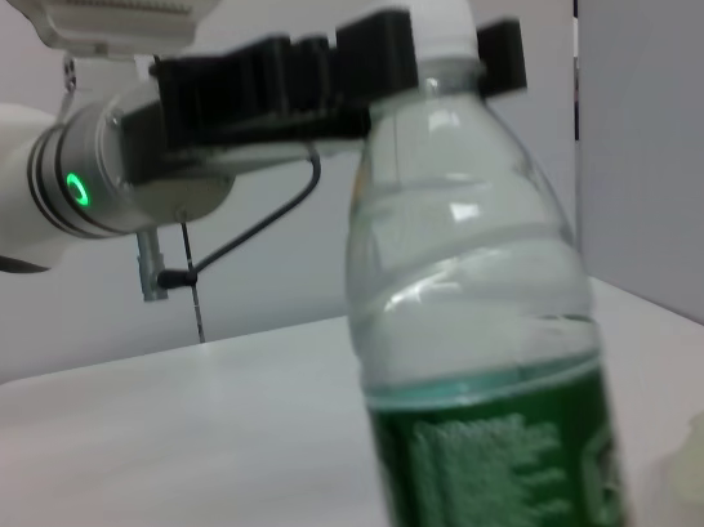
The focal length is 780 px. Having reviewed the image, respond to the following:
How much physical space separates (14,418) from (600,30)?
24.49 inches

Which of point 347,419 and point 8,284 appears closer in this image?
point 347,419

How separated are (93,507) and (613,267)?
54.4 centimetres

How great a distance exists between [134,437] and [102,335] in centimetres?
19.3

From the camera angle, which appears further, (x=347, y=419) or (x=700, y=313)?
(x=700, y=313)

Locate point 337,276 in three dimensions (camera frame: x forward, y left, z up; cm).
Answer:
(79.5, 1.5, -1.3)

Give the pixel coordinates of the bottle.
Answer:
(481, 330)

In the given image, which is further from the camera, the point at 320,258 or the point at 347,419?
the point at 320,258

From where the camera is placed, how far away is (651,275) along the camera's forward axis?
739 mm

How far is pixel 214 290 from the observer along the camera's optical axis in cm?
77.2

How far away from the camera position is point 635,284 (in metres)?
0.766

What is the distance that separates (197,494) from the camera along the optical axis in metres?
0.497

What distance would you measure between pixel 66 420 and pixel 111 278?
6.27 inches

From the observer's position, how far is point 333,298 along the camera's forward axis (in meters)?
0.801

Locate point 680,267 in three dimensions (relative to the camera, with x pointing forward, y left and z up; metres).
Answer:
(0.700, -0.293, -0.003)

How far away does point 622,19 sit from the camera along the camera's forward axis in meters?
0.713

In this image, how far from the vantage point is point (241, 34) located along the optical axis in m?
0.707

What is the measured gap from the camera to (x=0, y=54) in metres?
0.660
